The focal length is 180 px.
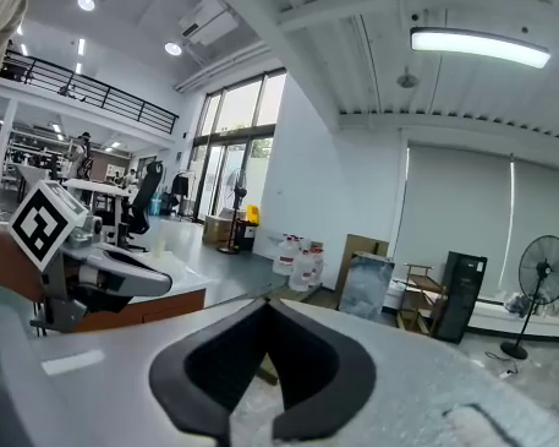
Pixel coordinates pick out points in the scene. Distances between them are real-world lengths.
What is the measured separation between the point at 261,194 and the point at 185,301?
3279 mm

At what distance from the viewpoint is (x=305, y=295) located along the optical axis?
211.8cm

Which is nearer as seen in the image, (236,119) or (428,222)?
(428,222)

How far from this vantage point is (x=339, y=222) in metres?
2.74

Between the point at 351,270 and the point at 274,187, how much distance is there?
1933 mm

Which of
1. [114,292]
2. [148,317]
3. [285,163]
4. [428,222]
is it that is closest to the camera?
[114,292]

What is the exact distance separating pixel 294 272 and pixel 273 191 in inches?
63.02

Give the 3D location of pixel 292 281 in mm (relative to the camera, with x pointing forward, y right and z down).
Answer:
(2262, 170, 715)

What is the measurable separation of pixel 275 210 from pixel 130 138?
5.66 m

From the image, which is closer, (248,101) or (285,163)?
(285,163)

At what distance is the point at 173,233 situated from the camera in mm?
3250

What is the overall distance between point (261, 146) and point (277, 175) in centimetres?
108.2

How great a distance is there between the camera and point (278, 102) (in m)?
3.68

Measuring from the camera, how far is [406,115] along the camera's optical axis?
2126 mm

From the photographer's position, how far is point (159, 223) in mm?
3718

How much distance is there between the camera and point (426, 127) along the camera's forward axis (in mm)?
2043

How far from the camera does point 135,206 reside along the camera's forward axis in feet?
5.18

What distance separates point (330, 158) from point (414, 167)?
1.26 m

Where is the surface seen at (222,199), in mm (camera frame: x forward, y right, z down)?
(4428, -1428, -603)

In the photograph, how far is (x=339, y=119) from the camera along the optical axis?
2624mm

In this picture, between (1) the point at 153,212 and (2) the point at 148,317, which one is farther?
(1) the point at 153,212

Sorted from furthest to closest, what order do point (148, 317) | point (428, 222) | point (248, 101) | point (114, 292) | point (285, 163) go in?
point (248, 101) > point (285, 163) > point (428, 222) > point (148, 317) > point (114, 292)

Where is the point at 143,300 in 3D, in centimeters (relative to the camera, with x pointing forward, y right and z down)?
(50.3, -44.2, 26.3)
